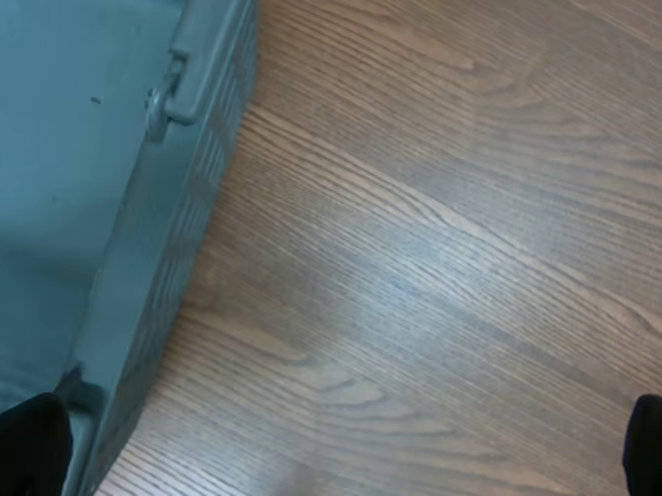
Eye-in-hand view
how far left or right do the fingers have to go to be in line with the basket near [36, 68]
I need it in metres. Answer: 0.239 to the left
Going 0.2 m along the direction the fingers point: short of the basket still? (yes/no) Answer: Yes
